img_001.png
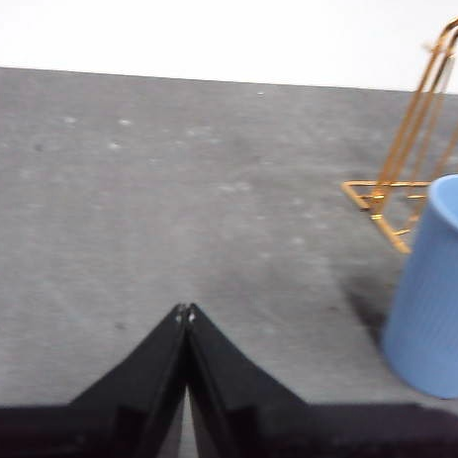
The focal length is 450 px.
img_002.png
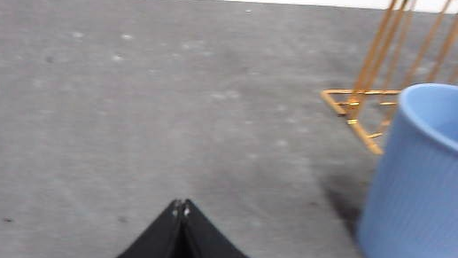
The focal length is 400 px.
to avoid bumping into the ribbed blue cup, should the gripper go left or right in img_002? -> left
